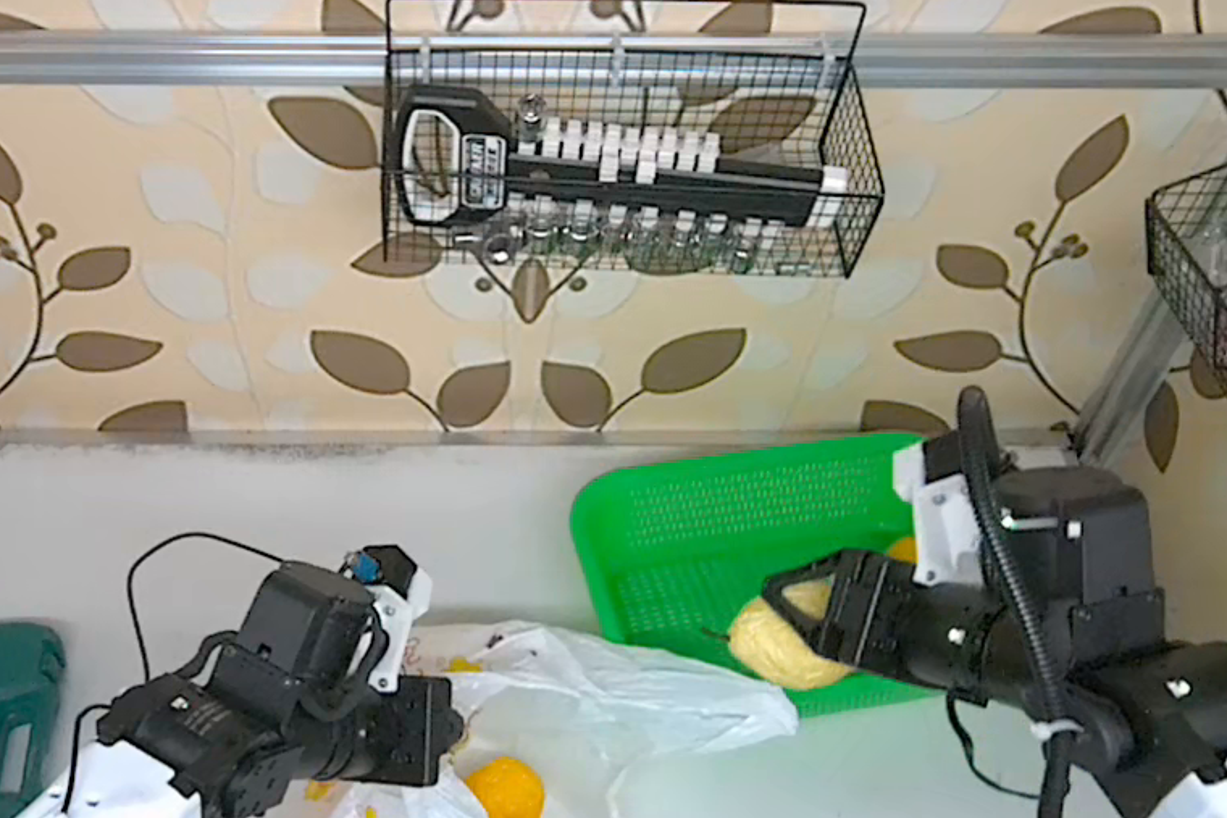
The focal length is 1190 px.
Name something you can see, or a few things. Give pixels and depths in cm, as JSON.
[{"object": "black white tool set", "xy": [465, 155], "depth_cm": 85.5}]
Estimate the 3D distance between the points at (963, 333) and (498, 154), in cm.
57.8
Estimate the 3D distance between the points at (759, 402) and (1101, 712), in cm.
74.6
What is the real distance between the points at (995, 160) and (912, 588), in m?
0.551
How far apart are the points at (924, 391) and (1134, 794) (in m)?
0.764
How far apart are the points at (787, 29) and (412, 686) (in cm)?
61.2
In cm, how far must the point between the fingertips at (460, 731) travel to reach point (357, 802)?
8.4
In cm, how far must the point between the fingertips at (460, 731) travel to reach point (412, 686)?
10.8
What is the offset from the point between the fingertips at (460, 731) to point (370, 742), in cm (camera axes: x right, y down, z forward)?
-5.4, -1.0, -11.6
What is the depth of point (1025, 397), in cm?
123.3
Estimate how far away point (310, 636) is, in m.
0.623
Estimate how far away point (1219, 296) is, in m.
0.799
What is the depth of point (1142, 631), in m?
0.566
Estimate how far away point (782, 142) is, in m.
0.998
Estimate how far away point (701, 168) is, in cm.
83.9
